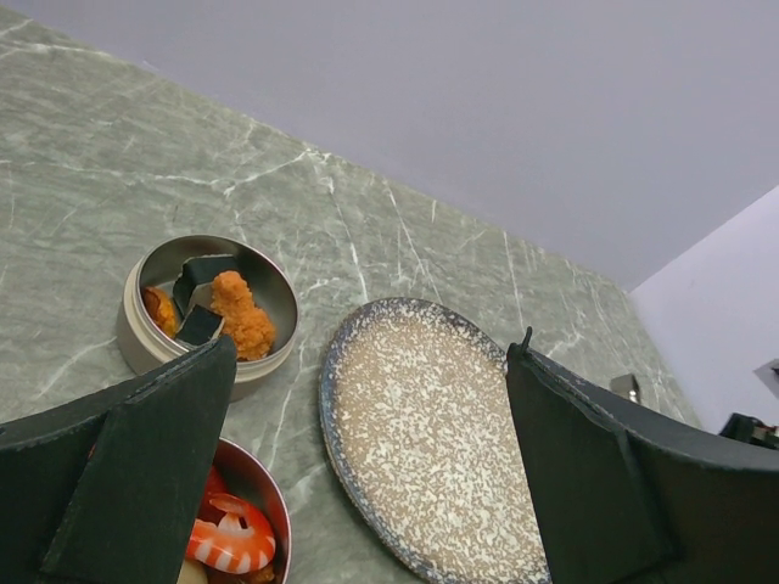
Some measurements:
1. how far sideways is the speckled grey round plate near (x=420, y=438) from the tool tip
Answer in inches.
Right 1.3 inches
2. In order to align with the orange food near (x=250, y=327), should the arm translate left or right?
Left
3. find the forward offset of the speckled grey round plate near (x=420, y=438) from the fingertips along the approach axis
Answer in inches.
3.2 inches
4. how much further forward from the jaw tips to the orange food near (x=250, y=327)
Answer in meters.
0.112 meters
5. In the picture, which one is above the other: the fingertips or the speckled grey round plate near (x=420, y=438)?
The fingertips
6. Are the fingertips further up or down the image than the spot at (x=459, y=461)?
Up
